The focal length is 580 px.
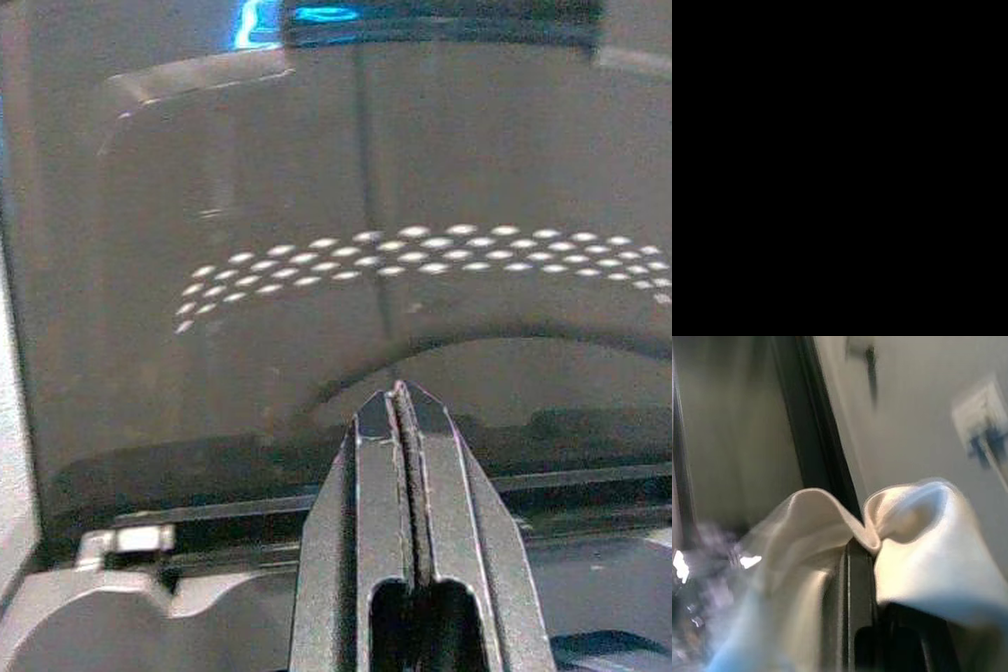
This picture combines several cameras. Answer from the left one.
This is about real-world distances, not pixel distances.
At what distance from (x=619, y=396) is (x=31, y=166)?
0.337m

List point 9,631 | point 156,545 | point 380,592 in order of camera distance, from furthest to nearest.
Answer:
1. point 156,545
2. point 9,631
3. point 380,592

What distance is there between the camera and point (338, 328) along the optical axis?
0.986 feet

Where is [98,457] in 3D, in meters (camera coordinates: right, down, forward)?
(-0.122, 0.062, 0.291)

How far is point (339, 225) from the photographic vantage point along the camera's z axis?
0.281m

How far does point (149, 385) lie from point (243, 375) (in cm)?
4.8

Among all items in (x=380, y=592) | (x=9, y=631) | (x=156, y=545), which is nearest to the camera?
(x=380, y=592)

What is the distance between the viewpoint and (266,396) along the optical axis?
0.305 metres

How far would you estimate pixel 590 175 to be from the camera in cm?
29.5

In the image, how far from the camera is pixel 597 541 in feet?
1.073

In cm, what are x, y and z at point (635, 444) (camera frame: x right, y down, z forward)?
(18.4, 6.7, 35.4)

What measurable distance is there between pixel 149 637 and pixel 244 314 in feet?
0.528

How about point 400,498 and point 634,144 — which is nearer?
point 400,498

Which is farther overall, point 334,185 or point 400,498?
point 334,185

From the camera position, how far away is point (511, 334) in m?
0.320

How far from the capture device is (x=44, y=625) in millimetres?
241

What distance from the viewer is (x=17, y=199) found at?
254 millimetres

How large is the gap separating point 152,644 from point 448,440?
0.248m

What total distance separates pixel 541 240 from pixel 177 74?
0.196 meters

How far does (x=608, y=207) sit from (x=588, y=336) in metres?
0.072

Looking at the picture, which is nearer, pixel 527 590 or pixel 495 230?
pixel 527 590

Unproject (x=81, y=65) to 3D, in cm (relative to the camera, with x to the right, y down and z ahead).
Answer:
(-11.0, -11.7, 24.4)

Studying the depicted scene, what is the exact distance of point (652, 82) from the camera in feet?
0.940
